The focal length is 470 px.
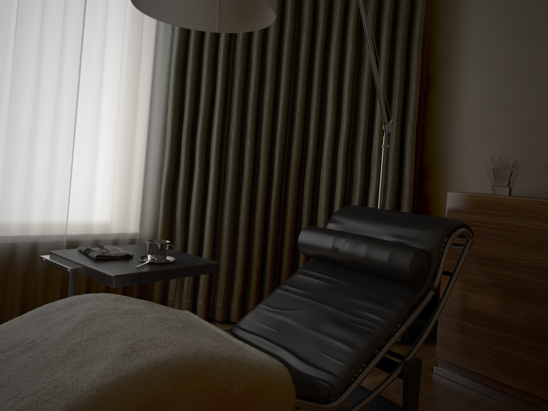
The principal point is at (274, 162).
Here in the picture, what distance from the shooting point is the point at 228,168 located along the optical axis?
2.83 meters

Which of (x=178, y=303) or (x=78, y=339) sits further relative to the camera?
(x=178, y=303)

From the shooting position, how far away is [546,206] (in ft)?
6.49

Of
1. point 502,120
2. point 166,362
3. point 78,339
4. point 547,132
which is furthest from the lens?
point 502,120

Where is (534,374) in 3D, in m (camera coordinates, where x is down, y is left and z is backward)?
(0.88, -1.09, -1.97)

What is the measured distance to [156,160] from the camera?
9.66 feet

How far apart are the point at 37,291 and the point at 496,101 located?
8.85ft

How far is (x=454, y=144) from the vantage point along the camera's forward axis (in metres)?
2.79

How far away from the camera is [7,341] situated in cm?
118

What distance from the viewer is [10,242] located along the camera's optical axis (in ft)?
8.03

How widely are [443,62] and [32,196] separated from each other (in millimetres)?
2470

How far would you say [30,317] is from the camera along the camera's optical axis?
129 centimetres

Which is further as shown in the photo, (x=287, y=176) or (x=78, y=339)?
(x=287, y=176)

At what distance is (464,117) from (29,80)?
2413 mm

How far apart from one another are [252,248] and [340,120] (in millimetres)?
936

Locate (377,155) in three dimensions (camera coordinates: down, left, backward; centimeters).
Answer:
(-4, -60, -276)

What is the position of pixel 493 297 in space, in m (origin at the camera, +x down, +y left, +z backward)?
(0.60, -0.98, -2.12)

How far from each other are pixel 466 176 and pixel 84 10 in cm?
235

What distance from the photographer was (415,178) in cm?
296

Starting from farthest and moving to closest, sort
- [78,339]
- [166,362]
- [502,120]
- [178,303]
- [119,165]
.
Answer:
[119,165] > [502,120] > [178,303] > [78,339] > [166,362]

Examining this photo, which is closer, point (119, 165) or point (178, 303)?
point (178, 303)

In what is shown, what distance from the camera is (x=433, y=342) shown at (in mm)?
2773

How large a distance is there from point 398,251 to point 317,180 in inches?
51.2
